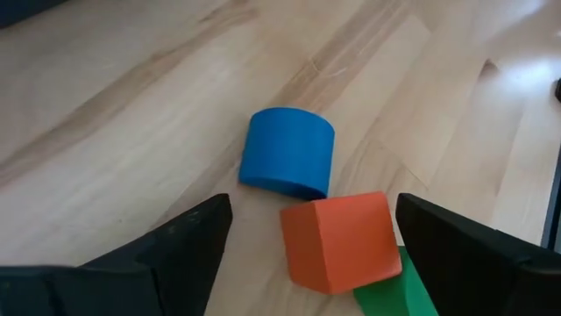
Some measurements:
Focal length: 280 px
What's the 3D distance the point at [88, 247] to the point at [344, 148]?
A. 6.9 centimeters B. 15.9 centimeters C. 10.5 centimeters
C
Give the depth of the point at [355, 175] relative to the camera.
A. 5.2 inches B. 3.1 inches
A
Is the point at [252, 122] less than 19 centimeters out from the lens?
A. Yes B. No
A
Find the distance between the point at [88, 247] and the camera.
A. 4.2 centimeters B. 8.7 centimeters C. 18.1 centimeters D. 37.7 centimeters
B
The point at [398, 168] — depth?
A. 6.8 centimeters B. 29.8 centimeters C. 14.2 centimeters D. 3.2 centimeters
C
